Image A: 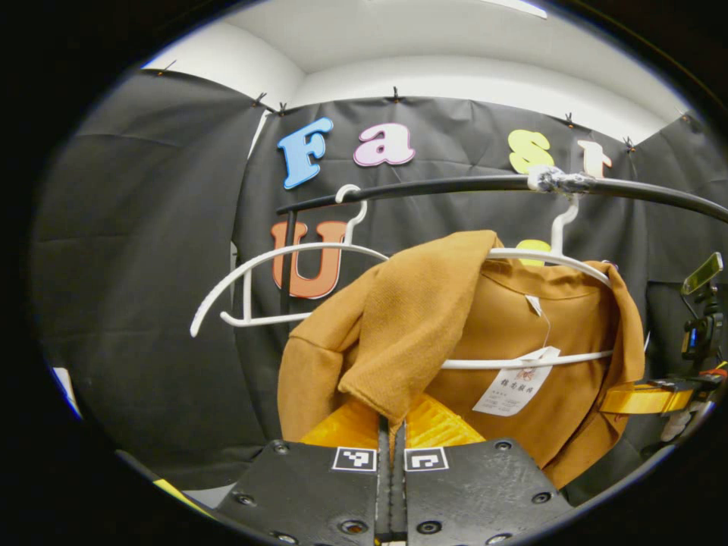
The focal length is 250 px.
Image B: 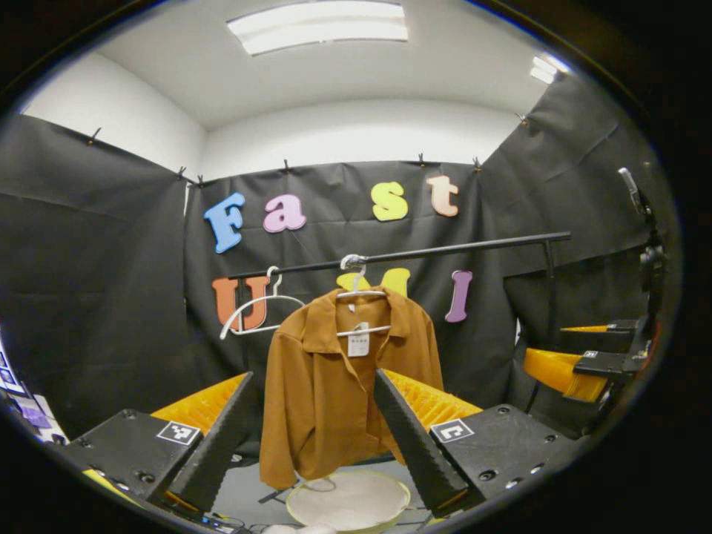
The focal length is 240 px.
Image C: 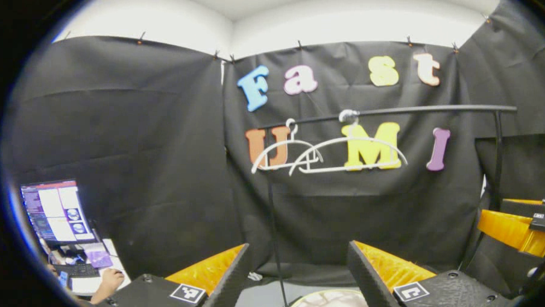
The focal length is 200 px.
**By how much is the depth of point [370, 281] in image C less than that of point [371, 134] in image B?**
152.1 centimeters

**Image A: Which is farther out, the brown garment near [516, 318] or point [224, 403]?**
point [224, 403]

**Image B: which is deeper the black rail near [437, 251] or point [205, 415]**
the black rail near [437, 251]

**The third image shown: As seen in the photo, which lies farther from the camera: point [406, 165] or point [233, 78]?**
point [233, 78]

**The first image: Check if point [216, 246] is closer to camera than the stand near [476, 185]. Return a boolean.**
false

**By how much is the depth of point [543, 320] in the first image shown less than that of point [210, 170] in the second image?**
147.7 centimeters

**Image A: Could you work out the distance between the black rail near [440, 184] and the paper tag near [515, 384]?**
approximately 21.4 centimeters

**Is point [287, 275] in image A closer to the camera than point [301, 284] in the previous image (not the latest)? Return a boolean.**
true

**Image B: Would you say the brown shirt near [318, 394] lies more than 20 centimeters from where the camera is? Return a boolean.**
true

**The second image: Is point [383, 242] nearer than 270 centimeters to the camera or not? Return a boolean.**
true

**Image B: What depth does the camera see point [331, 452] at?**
approximately 38.5 centimeters

